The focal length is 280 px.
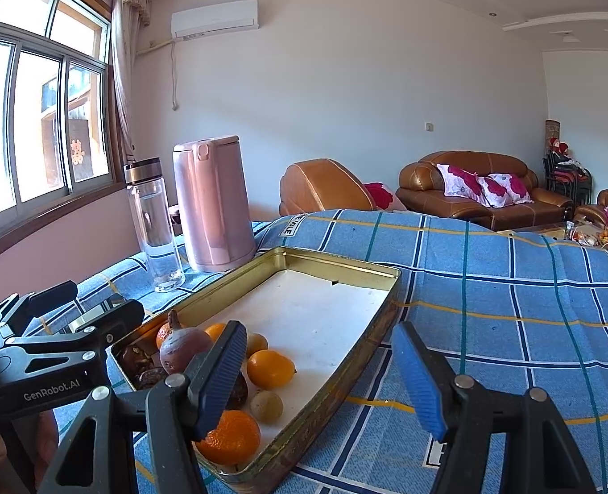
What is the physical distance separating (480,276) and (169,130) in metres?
2.610

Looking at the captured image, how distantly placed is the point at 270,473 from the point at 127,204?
2.192 meters

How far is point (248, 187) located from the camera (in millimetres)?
2486

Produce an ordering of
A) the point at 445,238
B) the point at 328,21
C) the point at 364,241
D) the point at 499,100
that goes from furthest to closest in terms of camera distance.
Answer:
the point at 499,100, the point at 328,21, the point at 364,241, the point at 445,238

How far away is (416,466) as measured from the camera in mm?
135

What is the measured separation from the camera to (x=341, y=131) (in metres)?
2.426

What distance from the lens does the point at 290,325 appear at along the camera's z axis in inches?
12.01

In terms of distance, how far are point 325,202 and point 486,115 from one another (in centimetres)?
280.7

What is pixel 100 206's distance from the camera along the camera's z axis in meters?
1.441

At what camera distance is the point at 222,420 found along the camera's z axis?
14.7cm

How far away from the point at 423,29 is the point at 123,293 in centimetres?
340.6

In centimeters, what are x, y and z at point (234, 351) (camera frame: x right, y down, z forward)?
(-2.9, 4.3, 10.5)

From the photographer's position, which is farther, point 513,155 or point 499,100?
point 513,155

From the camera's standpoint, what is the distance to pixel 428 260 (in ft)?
1.273

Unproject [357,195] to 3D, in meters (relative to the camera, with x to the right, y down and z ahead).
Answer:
(0.261, -0.257, 1.324)

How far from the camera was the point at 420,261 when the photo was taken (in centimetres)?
39.2

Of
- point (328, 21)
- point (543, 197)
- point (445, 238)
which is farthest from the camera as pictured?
point (543, 197)

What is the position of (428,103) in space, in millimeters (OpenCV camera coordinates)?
(1297, -1545, 2412)

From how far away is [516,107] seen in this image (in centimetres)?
250.2

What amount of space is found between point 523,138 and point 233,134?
3.671 m

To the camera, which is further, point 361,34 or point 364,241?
point 361,34

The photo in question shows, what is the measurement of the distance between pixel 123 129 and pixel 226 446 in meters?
2.399

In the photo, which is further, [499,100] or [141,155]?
[499,100]
